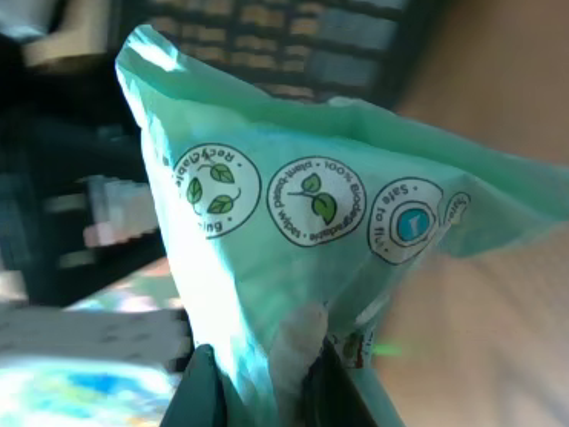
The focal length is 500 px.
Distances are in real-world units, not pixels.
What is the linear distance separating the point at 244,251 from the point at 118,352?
398 millimetres

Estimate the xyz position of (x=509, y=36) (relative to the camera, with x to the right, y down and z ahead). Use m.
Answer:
(0.152, -0.120, 0.343)

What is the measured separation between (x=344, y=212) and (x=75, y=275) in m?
0.113

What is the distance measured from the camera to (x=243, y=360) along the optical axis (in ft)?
0.269

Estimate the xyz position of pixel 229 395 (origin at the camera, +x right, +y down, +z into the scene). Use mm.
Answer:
(-9, 31, 85)

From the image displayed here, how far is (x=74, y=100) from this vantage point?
0.673 ft

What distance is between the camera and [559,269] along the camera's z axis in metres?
0.280

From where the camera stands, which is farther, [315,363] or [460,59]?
[460,59]

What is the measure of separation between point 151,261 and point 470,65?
0.306m

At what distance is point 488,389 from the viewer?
12.48 inches

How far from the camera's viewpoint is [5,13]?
0.161 meters

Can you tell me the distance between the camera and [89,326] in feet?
1.456

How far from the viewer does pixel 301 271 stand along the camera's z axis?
0.083 metres

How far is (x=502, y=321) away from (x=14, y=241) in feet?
0.909

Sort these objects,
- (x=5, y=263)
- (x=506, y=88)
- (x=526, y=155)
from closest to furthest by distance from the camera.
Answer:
(x=5, y=263), (x=526, y=155), (x=506, y=88)

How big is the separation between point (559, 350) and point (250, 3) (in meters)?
0.312

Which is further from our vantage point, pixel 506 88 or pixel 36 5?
pixel 506 88

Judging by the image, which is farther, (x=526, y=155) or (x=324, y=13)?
(x=324, y=13)

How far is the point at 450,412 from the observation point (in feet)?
1.136

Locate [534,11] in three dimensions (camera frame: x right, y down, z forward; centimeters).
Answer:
(15.9, -12.8, 32.3)

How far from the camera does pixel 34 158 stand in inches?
5.82

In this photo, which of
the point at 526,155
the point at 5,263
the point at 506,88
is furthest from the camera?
the point at 506,88
